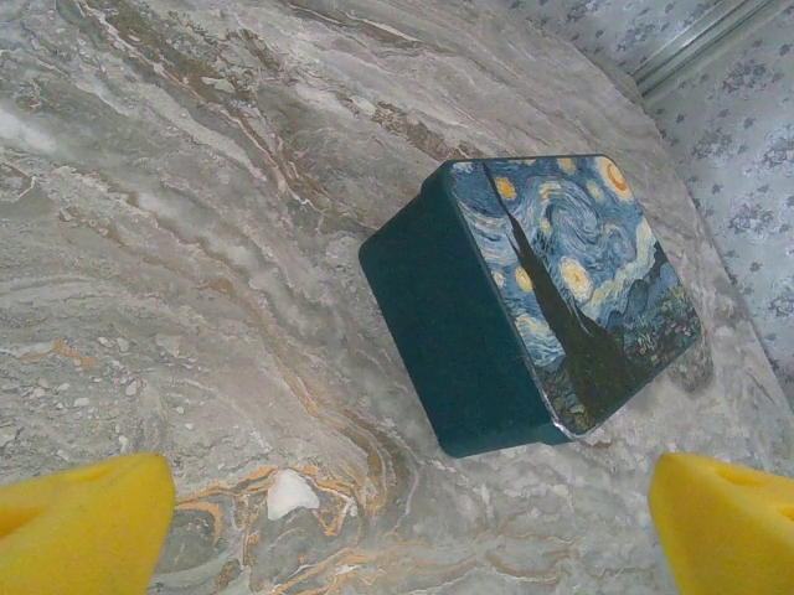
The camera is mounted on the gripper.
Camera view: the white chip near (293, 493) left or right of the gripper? left
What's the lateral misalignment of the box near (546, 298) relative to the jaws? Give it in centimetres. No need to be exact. right: 6 centimetres
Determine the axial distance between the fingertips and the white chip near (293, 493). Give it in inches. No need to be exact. about 3 inches
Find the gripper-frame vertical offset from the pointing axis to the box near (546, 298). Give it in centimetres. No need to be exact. down: 2 centimetres
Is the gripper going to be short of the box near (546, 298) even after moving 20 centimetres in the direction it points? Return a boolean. false
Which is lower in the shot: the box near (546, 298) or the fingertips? the fingertips
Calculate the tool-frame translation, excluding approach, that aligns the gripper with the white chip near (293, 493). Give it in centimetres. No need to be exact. left: 5 centimetres, down: 8 centimetres
